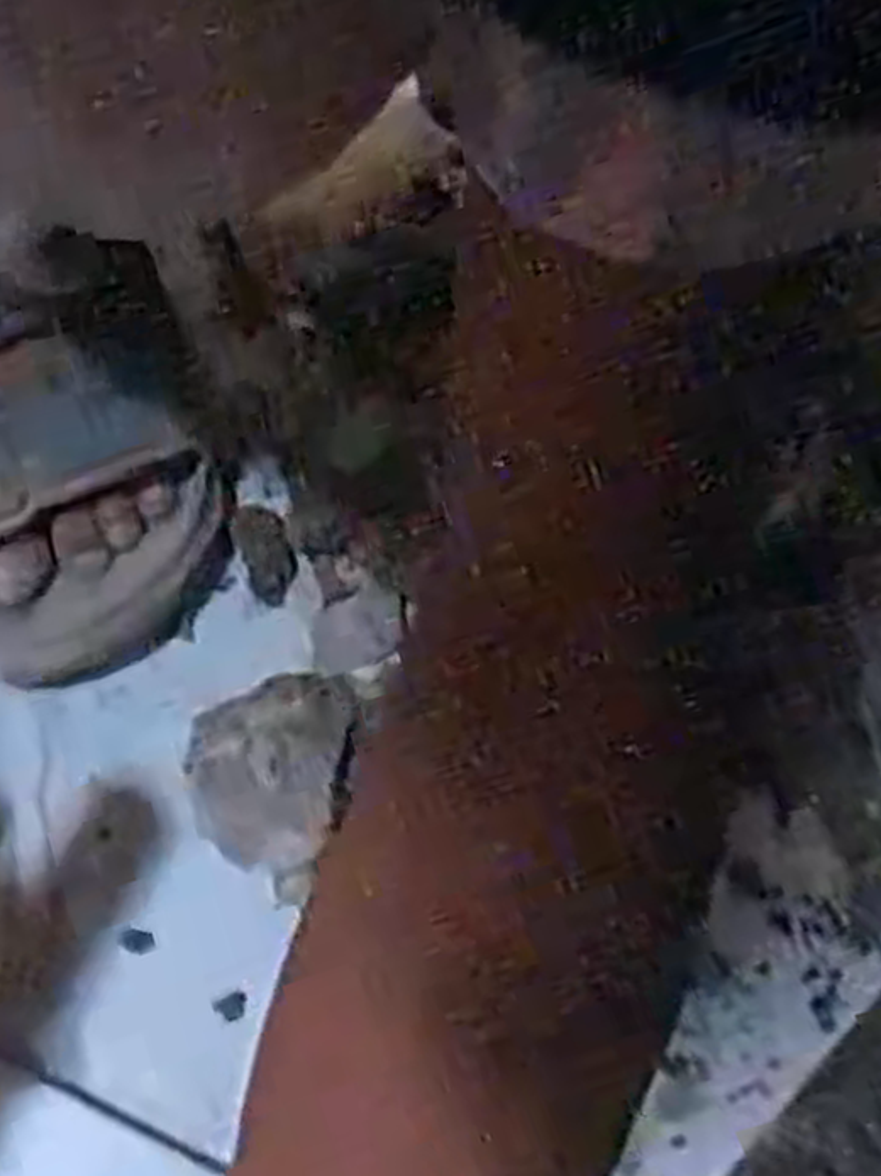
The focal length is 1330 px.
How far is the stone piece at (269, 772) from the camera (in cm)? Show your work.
Opposite edges: (278, 674), (277, 873)
Actual size ≈ 6.8 cm
Size in pixels = √((278 − 277)² + (873 − 674)²) = 199 px
Depth = focal length × actual size ÷ size in pixels = 1330 × 6.8 ÷ 199 = 45.4 cm
